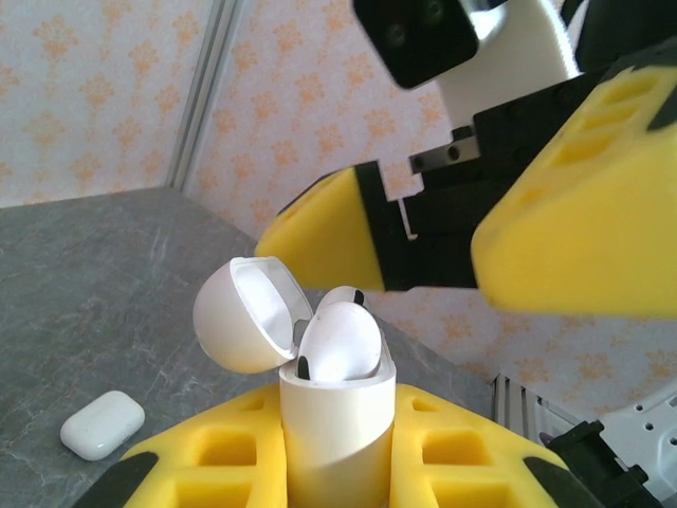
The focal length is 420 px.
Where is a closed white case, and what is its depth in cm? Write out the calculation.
Pixel: (103, 423)
Endpoints: (86, 406), (119, 446)
Span in the image = sqrt((119 - 86)^2 + (446 - 406)^2) = 52 px
True span: about 4.4 cm
Depth = focal length * true span / span in the image = 420 * 4.4 / 52 = 35.5 cm
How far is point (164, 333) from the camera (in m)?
0.479
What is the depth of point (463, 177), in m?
0.179
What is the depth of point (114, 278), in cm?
52.3
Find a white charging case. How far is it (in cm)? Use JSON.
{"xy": [336, 423], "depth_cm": 6.6}
